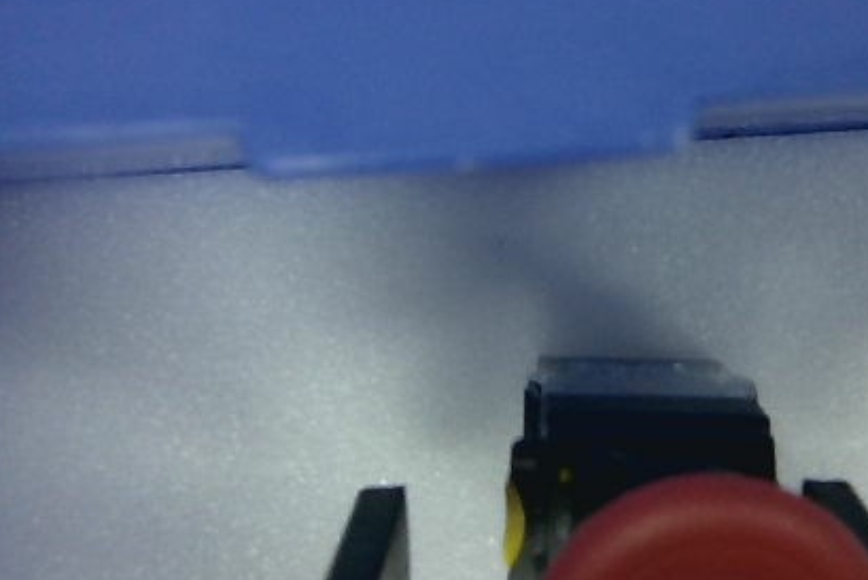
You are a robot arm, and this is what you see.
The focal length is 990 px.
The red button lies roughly 0.040m from the fingertips.
